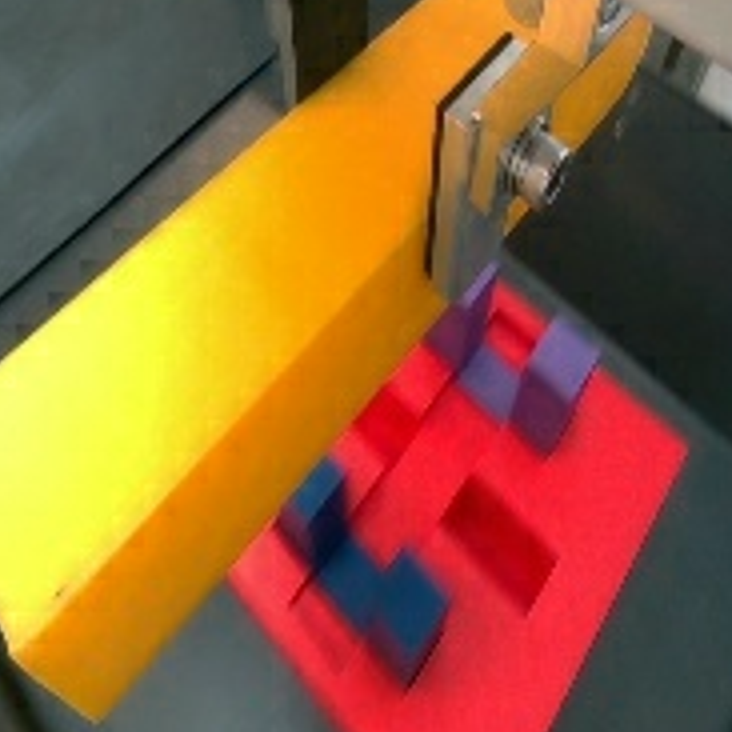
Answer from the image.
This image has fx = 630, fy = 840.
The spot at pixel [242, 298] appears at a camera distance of 13 centimeters.
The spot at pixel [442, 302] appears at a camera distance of 17 centimeters.
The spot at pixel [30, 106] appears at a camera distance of 49 centimeters.
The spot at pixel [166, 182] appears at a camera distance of 54 centimeters.
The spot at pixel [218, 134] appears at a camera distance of 56 centimeters.
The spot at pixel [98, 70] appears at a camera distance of 52 centimeters.
